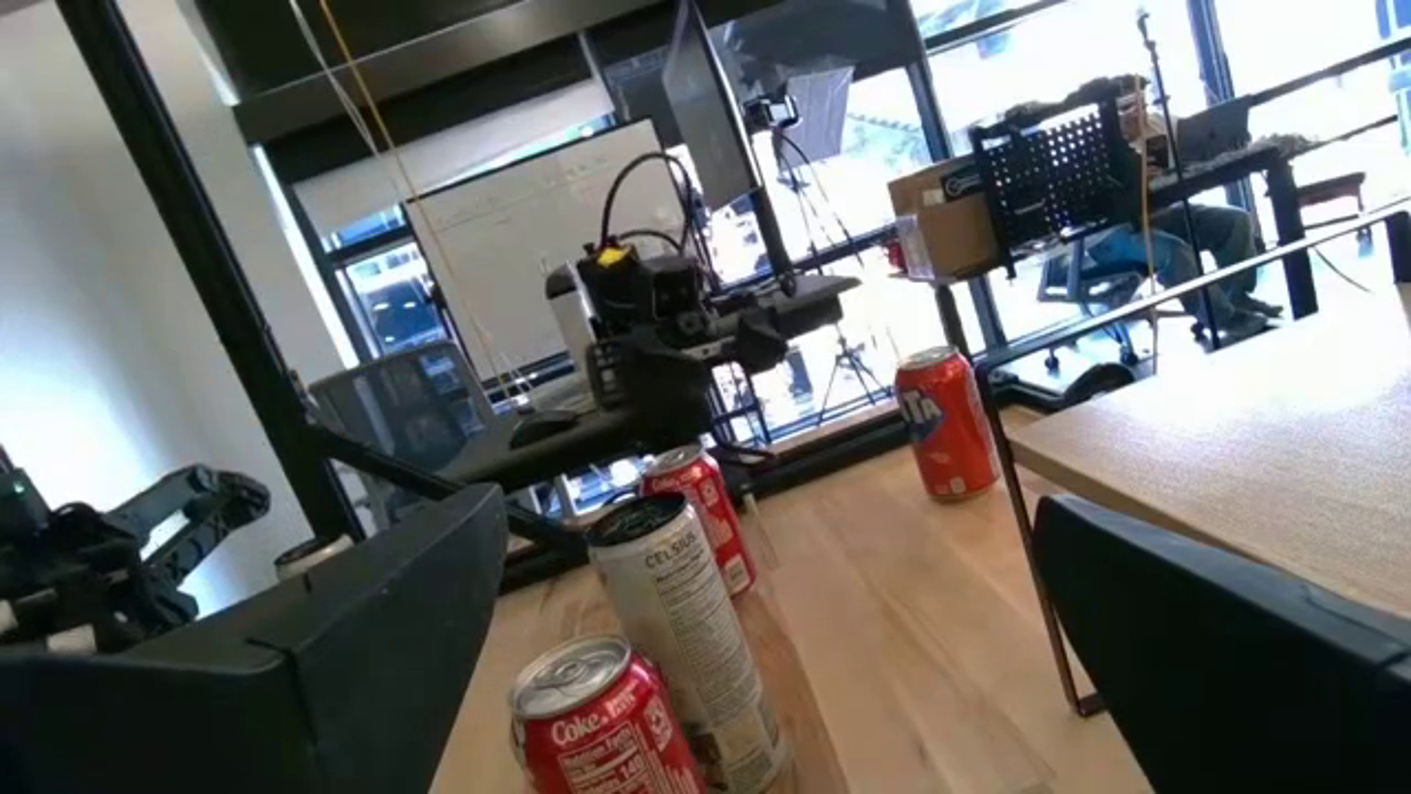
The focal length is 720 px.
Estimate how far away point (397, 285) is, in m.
3.54
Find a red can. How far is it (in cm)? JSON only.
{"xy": [938, 395], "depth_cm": 59.2}
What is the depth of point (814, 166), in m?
3.57
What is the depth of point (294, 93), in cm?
327.9
